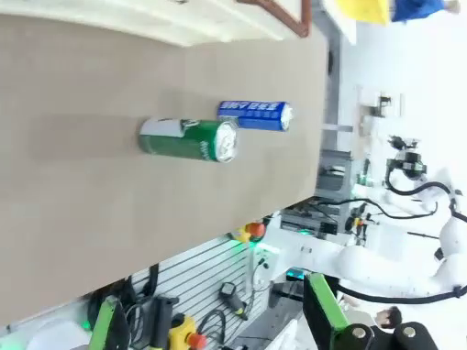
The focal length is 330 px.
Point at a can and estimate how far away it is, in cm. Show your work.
Pixel: (180, 138)
Edges: (187, 157), (189, 119)
Span in the image = sqrt((189 - 187)^2 + (157 - 119)^2) = 38 px
Actual span ≈ 4.7 cm
Depth = focal length * actual span / span in the image = 330 * 4.7 / 38 = 40.8 cm
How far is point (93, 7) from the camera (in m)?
0.29
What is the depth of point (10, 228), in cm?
32.7
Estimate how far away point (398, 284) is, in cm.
83.0
